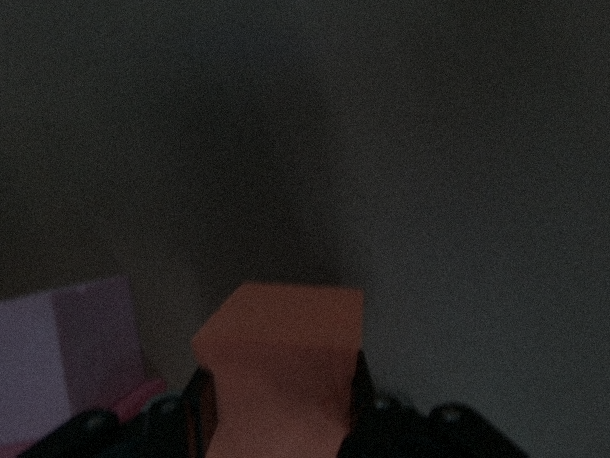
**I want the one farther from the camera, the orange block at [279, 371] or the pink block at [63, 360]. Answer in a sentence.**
Between the orange block at [279, 371] and the pink block at [63, 360], the greater distance from the camera belongs to the pink block.

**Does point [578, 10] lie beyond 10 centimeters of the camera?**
yes

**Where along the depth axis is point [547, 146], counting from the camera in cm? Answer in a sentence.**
In this image, the depth of point [547, 146] is roughly 19.7 centimeters.

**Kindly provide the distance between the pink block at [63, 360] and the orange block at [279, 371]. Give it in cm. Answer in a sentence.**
distance from the pink block at [63, 360] to the orange block at [279, 371] is roughly 10.5 centimeters

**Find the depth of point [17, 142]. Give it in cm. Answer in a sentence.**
The camera is separated from point [17, 142] by 23.5 centimeters.

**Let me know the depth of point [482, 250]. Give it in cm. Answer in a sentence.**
Measured from the camera, point [482, 250] is 20.1 centimeters away.

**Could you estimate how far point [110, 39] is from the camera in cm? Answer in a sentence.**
The distance from the camera to point [110, 39] is 22.7 centimeters.

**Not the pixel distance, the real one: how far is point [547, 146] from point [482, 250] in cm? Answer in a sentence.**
A straight line from point [547, 146] to point [482, 250] would be 6.4 centimeters long.

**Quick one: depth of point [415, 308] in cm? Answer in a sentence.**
The photo places point [415, 308] at a depth of 20.6 centimeters.

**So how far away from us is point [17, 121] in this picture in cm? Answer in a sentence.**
Measured from the camera, point [17, 121] is 23.5 centimeters away.

